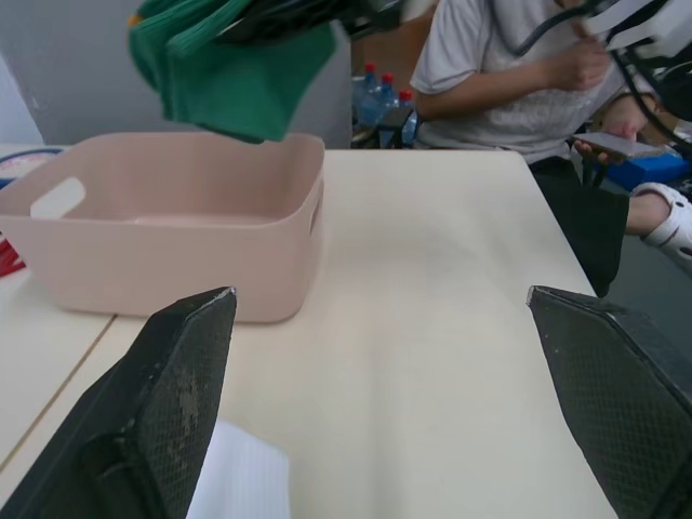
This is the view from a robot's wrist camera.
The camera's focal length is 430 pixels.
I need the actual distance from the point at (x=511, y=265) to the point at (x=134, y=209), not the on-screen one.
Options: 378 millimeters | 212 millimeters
378 millimeters

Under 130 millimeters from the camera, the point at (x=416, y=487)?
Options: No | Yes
No

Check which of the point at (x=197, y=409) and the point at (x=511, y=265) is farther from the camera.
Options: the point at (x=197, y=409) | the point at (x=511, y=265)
the point at (x=511, y=265)

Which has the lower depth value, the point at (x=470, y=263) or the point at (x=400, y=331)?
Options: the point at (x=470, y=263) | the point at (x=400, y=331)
the point at (x=400, y=331)

